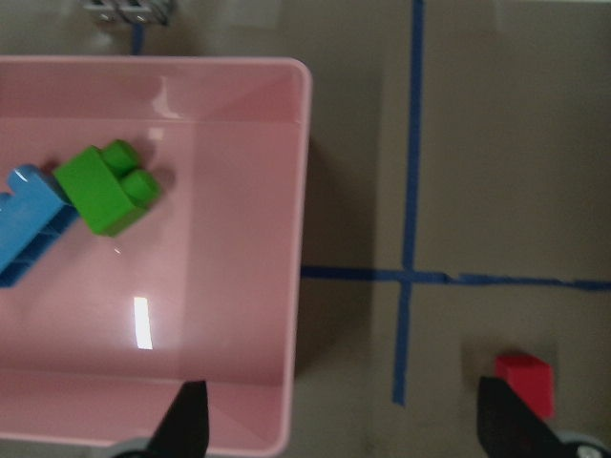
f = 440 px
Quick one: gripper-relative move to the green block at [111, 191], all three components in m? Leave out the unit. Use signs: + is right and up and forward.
(-0.17, 0.07, 0.19)
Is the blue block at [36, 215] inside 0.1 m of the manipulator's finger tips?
No
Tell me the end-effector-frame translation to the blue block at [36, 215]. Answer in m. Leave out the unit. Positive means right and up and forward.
(-0.22, 0.05, 0.19)
